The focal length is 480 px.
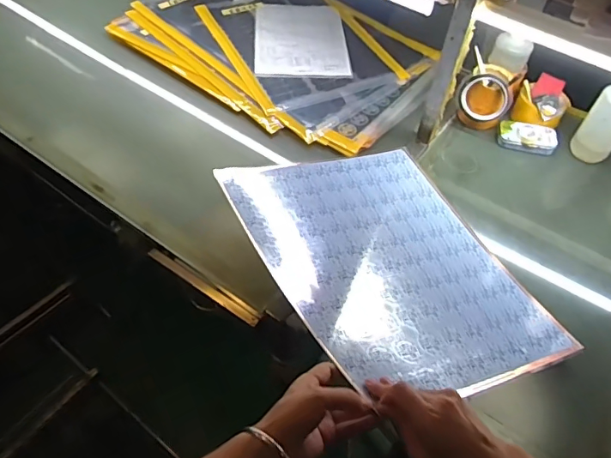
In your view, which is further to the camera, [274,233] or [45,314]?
[45,314]

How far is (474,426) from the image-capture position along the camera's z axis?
43.7 cm

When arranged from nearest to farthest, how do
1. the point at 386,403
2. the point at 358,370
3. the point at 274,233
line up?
the point at 386,403 → the point at 358,370 → the point at 274,233

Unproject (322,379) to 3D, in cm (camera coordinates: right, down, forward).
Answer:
(1.8, 16.0, 50.8)

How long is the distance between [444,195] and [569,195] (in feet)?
0.97

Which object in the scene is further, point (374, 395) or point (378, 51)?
point (378, 51)

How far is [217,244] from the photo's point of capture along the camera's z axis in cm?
80.5

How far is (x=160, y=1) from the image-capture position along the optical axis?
1.25 metres

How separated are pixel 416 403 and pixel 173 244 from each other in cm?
50.5

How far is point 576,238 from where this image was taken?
3.280 feet

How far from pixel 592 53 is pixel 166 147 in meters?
0.73

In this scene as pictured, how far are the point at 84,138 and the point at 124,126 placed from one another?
0.08 metres

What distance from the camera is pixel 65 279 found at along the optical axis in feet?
4.63

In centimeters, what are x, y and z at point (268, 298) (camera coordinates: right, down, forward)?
(-5.9, 10.9, 75.2)

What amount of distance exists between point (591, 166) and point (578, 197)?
0.222 feet

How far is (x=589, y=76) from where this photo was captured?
3.091 ft

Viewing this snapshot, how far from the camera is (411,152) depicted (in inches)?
39.16

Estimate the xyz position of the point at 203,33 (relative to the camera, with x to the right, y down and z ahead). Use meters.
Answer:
(-0.246, -0.474, 1.158)

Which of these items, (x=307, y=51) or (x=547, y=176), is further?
(x=307, y=51)

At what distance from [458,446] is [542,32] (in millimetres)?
658

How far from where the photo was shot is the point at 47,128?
0.96m

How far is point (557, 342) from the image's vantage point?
694mm

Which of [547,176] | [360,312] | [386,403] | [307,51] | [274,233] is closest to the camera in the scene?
[386,403]
